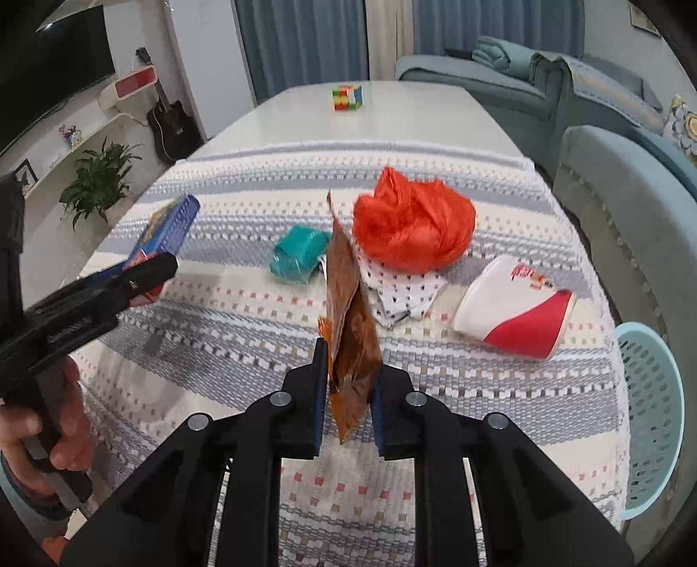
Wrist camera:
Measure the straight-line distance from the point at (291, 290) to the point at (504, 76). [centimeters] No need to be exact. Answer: 145 centimeters
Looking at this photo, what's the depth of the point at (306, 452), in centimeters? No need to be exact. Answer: 6 centimeters
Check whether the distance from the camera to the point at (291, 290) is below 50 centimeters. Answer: yes
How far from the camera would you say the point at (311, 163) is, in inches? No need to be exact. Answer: 14 inches
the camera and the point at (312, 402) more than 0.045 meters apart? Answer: yes
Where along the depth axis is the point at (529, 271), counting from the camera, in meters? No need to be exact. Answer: 0.16 meters
